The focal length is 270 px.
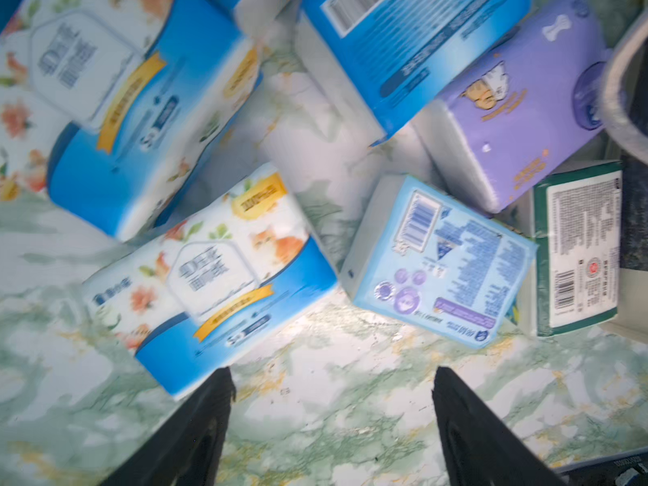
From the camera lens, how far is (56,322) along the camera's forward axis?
0.714ft

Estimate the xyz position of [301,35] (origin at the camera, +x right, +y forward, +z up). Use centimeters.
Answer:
(-1.5, 17.4, 12.9)

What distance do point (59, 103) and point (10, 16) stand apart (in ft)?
0.136

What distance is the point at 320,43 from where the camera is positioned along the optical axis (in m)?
0.160

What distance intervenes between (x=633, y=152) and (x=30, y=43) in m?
0.354

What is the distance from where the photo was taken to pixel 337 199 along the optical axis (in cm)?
24.0

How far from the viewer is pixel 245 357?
10.12 inches

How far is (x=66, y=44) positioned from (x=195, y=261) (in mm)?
113

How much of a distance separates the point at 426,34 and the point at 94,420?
1.230 feet

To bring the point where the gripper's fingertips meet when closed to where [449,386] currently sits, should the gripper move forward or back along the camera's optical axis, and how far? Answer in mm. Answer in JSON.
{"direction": "back", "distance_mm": 18}

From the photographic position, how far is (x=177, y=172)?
16.1cm

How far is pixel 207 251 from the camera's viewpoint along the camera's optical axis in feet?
0.524

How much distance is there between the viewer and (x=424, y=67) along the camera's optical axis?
16.4 centimetres

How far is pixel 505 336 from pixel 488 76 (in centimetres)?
26.5

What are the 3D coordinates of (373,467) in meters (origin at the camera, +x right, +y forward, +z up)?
(0.055, 0.315, -0.234)

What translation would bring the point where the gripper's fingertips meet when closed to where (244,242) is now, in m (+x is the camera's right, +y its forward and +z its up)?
(-0.048, 0.065, 0.046)

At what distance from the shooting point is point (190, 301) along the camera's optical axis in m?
0.164

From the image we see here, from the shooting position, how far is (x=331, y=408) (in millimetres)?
287

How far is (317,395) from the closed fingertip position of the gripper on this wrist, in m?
0.207

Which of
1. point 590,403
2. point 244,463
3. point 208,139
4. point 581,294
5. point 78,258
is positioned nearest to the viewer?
point 208,139

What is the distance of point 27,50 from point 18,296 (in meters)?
0.173

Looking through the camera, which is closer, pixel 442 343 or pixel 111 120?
pixel 111 120

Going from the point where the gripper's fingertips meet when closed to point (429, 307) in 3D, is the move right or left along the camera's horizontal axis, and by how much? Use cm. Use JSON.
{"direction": "right", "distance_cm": 8.1}

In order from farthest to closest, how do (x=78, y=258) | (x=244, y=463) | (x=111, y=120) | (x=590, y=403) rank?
(x=590, y=403)
(x=244, y=463)
(x=78, y=258)
(x=111, y=120)

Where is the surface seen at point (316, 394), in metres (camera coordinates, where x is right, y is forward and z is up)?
(-0.007, 0.281, -0.141)

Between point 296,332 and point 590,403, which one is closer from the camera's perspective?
point 296,332

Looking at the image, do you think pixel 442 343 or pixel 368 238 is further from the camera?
pixel 442 343
